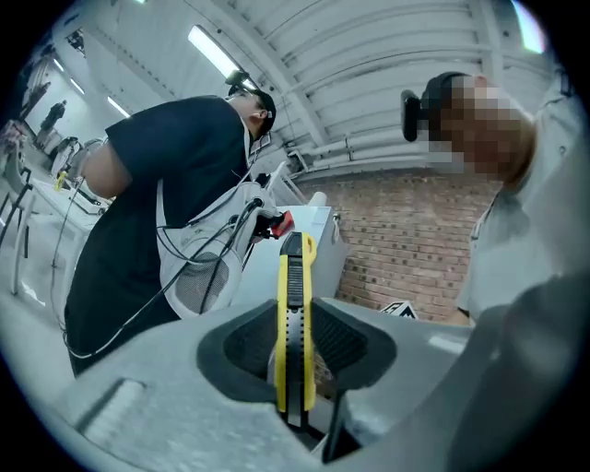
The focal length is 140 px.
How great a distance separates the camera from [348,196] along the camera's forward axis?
156.1 cm

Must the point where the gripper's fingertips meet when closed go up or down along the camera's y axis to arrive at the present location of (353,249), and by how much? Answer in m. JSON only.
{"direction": "down", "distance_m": 0.083}

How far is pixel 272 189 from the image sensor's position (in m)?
1.192

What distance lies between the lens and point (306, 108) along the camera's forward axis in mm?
1175

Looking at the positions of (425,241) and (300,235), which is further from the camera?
(425,241)

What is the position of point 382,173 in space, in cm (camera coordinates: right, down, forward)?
(105.3, -75.2, 147.1)

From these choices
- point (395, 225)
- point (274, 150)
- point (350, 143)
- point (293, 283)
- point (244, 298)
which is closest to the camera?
point (293, 283)

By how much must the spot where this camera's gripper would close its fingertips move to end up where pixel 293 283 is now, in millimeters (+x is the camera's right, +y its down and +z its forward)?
(-10, -13, 2)

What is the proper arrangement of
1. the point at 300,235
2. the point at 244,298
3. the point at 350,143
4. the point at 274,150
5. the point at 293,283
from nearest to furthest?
1. the point at 293,283
2. the point at 300,235
3. the point at 244,298
4. the point at 350,143
5. the point at 274,150

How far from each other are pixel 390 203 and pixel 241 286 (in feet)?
5.045

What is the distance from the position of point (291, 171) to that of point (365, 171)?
40.35 inches

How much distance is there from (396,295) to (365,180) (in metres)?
1.332

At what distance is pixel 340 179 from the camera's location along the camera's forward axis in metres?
1.782

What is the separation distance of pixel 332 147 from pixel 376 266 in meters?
1.468

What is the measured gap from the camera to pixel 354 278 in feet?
3.616

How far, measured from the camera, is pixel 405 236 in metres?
1.035

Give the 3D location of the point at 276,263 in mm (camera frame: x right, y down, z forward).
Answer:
(-124, 174, 834)

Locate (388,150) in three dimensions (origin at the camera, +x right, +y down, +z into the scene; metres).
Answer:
(0.867, -0.793, 1.049)

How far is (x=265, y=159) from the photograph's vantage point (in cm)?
191.6

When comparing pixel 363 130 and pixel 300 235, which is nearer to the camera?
pixel 300 235

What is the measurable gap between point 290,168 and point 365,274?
1.657m

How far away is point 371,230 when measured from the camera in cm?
123.0

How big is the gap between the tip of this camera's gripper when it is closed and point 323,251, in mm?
680

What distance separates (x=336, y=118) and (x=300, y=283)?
1.848 metres

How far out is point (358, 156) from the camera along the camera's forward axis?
1231mm

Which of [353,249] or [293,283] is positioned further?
[353,249]

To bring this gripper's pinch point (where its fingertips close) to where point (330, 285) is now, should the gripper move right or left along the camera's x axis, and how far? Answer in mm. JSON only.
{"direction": "right", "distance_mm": 237}
